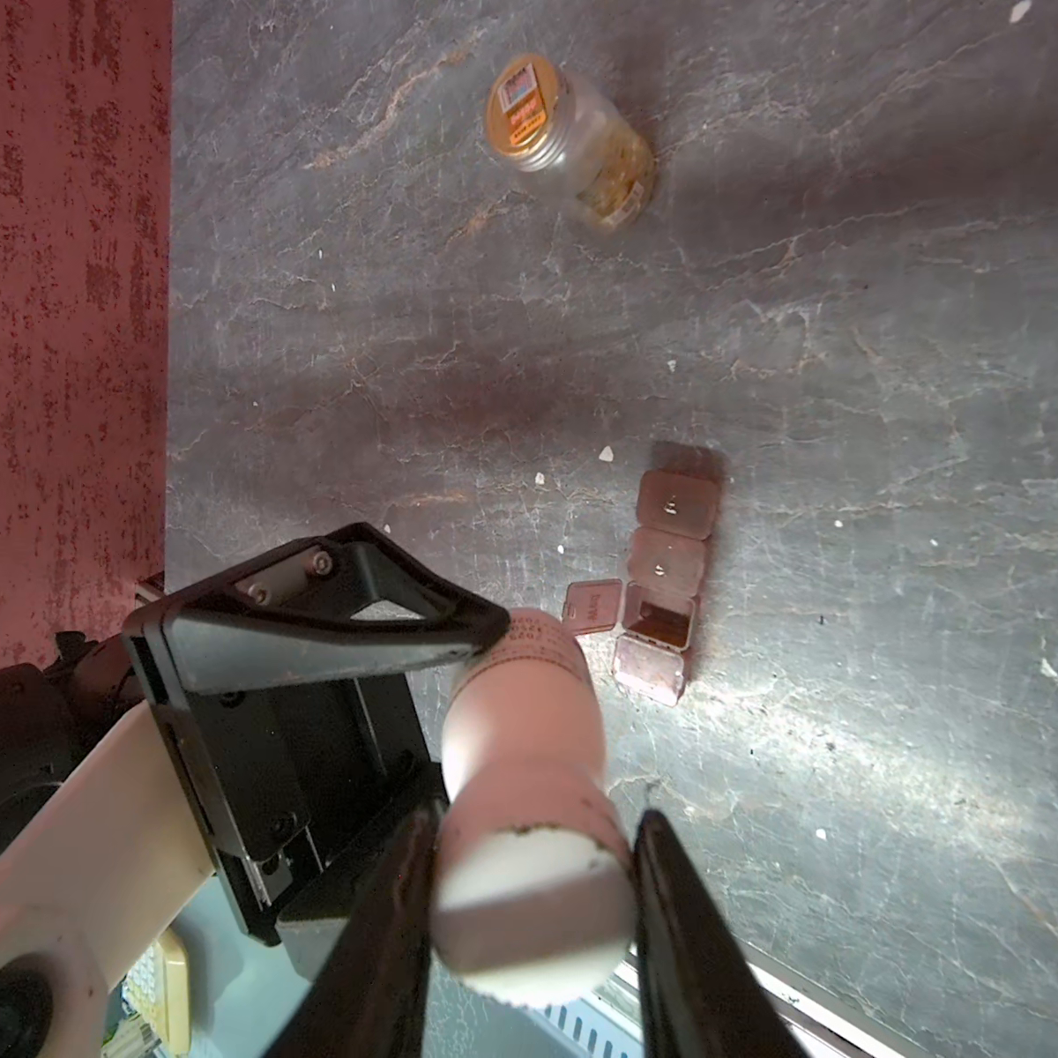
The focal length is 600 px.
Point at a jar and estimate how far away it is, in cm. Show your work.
Location: (583, 163)
Endpoints: (499, 77), (636, 215)
Size in pixels = sqrt((636 - 499)^2 + (215 - 77)^2) = 194 px
True size: about 9.5 cm
Distance from the camera = focal length * true size / size in pixels = 600 * 9.5 / 194 = 29.4 cm
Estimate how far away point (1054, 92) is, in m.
0.230
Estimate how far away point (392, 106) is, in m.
0.417
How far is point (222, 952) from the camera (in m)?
0.649
